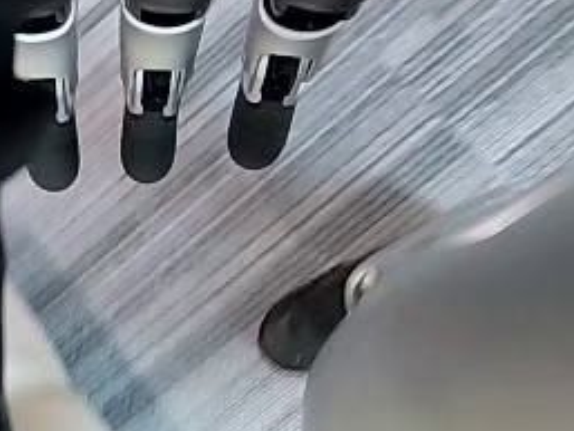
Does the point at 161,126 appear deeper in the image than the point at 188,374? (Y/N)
N.
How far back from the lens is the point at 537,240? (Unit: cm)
14.8cm.
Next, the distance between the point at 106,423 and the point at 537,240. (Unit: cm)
49.2cm.
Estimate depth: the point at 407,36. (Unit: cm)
59.2cm.
